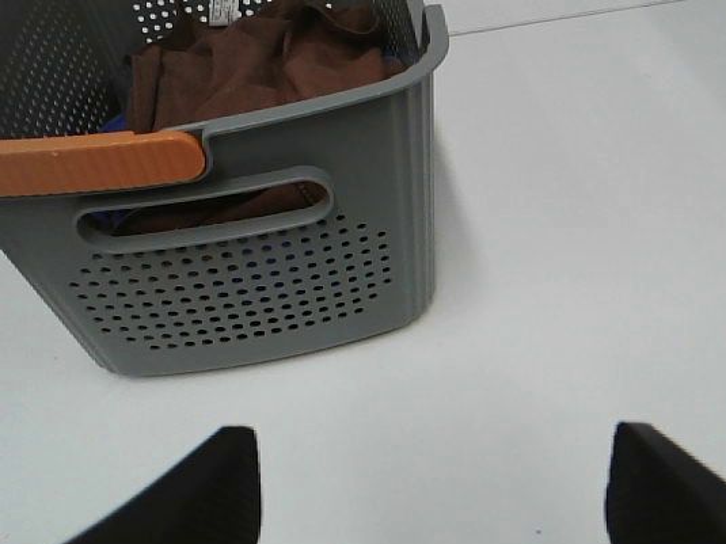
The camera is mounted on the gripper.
To aim at the orange handle located at (95, 162), where should the TCP go, across and up or down (millimeters)? Leave out the unit. Positive means left and down. Answer: [139, -24]
Which ways, and how much each, should the gripper shift so its fingertips land on the dark reddish-brown towel located at (259, 61) (millimeters)? Leave out the unit. Positive means left and down and forward. Answer: [114, -58, 397]
distance left right from fingers to the grey perforated basket located at (259, 290) (millimeters)? Leave out the unit. Positive means left. Answer: 93
